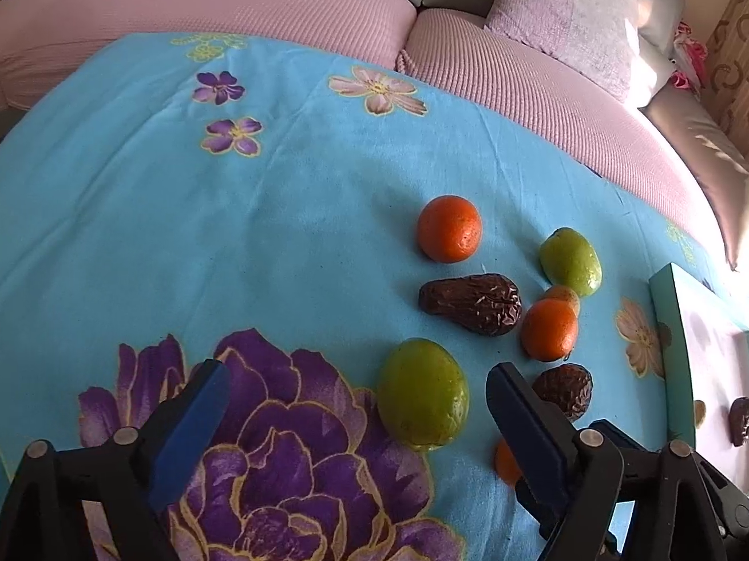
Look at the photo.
### Check this for me: is the dark wrinkled fruit located at (485, 304) wider than 50 millimeters?
(1) Yes (2) No
(2)

### Is the orange located at (450, 221) narrow enough for fingers limited to a 82 millimeters opening?
(1) Yes (2) No
(1)

### If someone slid the green fruit located at (421, 392) over to the orange located at (450, 221), would it travel up or down in the frame?
(1) up (2) down
(1)

### To land on the dark wrinkled fruit located at (485, 304), should the green fruit located at (421, 392) move up or down on screen?
(1) down (2) up
(2)

